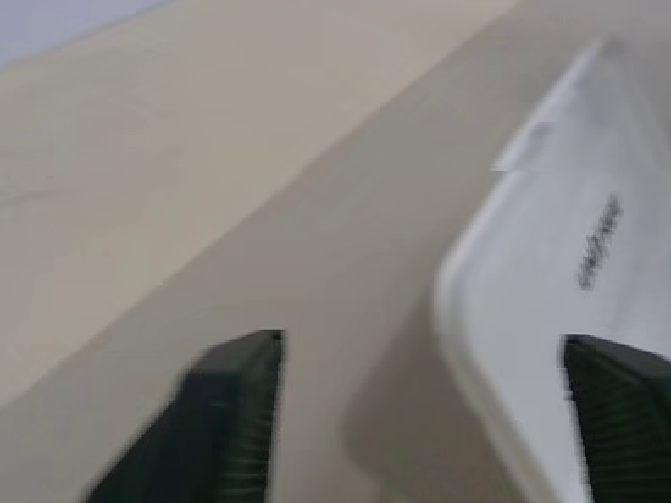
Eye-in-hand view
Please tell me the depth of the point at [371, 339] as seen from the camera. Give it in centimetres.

Around 23.8 cm.

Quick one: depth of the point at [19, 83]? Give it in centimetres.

Around 55.2 cm.

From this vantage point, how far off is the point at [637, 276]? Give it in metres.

Around 0.207 m.

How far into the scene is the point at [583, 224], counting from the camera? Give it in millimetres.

Around 185 mm.

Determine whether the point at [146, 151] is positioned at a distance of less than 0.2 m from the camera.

No.

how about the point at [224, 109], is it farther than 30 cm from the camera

Yes.

